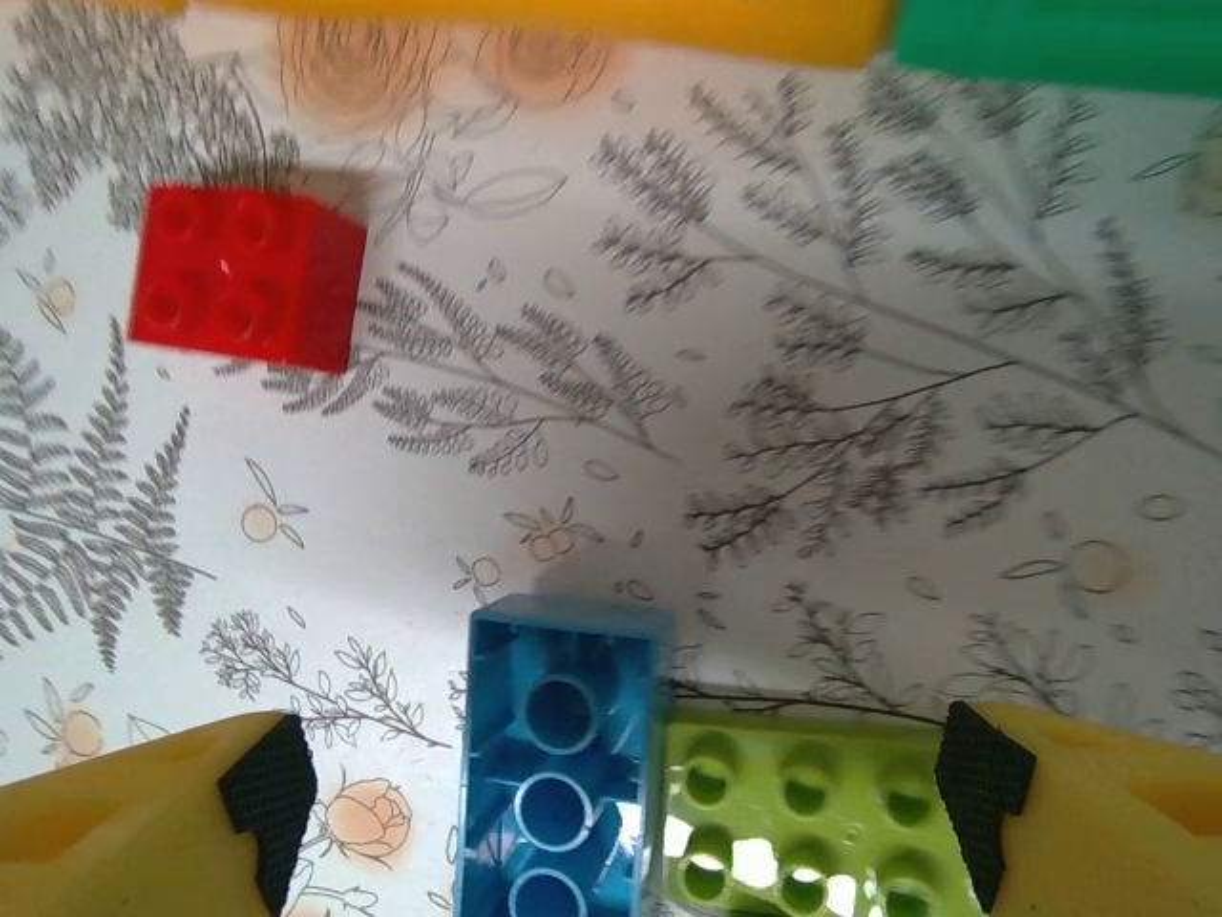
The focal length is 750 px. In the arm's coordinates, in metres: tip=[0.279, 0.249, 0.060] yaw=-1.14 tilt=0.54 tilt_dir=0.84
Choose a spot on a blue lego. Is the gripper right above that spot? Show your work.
Blue lego: pixel (566, 673)
Spot straight below the gripper: (666, 681)
Gap right in the picture ≈ -0.017 m
Gap up in the picture ≈ 0.002 m
Picture right, in the arm's axes = (cos(yaw), sin(yaw)) = (cos(-1.14), sin(-1.14)) = (0.418, -0.909)
Picture up, in the arm's axes = (-sin(yaw), cos(yaw)) = (0.909, 0.418)
Move = gap right * picture right + gap up * picture up = -0.017 * (0.418, -0.909) + 0.002 * (0.909, 0.418) = (-0.005, 0.016) m
Target = tip + move = (0.279, 0.249) + (-0.005, 0.016) = (0.274, 0.265) m
Distance to move = sqrt((-0.005)^2 + 0.016^2) = 0.017 m
Lined up (within 0.02 m)? 0.017 < 0.02, so yes
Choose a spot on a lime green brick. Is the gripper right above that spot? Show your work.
Lime green brick: pixel (795, 816)
Spot straight below the gripper: (666, 681)
Gap right in the picture ≈ 0.020 m
Gap up in the picture ≈ -0.021 m
Picture right, in the arm's axes = (cos(yaw), sin(yaw)) = (cos(-1.14), sin(-1.14)) = (0.418, -0.909)
Picture up, in the arm's axes = (-sin(yaw), cos(yaw)) = (0.909, 0.418)
Move = gap right * picture right + gap up * picture up = 0.020 * (0.418, -0.909) + (-0.021) * (0.909, 0.418) = (-0.011, -0.027) m
Target = tip + move = (0.279, 0.249) + (-0.011, -0.027) = (0.268, 0.222) m
Distance to move = sqrt((-0.011)^2 + (-0.027)^2) = 0.029 m
Lined up (within 0.02 m)? 0.029 >= 0.02, so no
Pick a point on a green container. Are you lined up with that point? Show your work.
Green container: pixel (1152, 46)
Spot straight below the gripper: (666, 681)
Gap right in the picture ≈ 0.067 m
Gap up in the picture ≈ 0.086 m
Picture right, in the arm's axes = (cos(yaw), sin(yaw)) = (cos(-1.14), sin(-1.14)) = (0.418, -0.909)
Picture up, in the arm's axes = (-sin(yaw), cos(yaw)) = (0.909, 0.418)
Move = gap right * picture right + gap up * picture up = 0.067 * (0.418, -0.909) + 0.086 * (0.909, 0.418) = (0.106, -0.025) m
Target = tip + move = (0.279, 0.249) + (0.106, -0.025) = (0.385, 0.224) m
Distance to move = sqrt(0.106^2 + (-0.025)^2) = 0.109 m
Lined up (within 0.02 m)? 0.109 >= 0.02, so no
